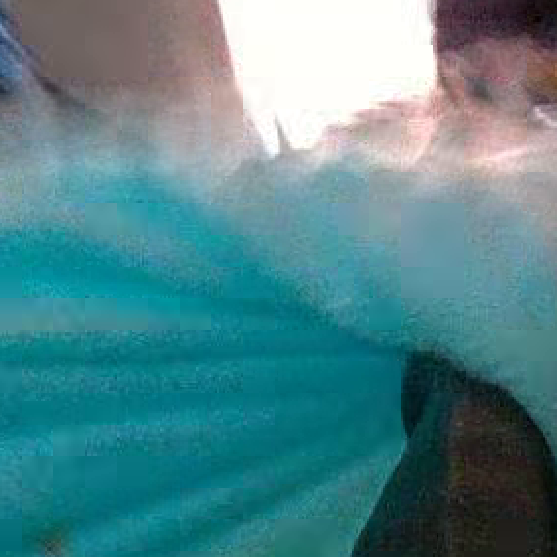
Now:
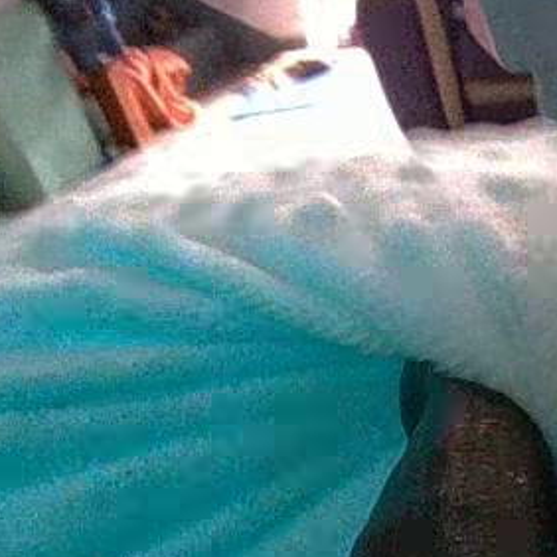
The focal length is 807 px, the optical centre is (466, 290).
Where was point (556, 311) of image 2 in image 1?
moved
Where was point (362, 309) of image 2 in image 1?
moved
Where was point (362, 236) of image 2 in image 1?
moved
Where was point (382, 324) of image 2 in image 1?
moved
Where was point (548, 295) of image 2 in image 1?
moved
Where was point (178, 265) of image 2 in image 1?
moved
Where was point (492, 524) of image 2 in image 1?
on the gripper
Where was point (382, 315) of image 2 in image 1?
moved
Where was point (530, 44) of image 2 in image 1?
hidden
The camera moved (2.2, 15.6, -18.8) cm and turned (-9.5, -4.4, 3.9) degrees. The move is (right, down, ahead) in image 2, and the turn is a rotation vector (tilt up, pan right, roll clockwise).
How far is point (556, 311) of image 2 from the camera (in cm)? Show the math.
In image 1: it moved, so can't triangulate
Depth ≈ 8.4 cm
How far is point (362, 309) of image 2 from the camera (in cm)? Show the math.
In image 1: it moved, so can't triangulate
Depth ≈ 9.5 cm
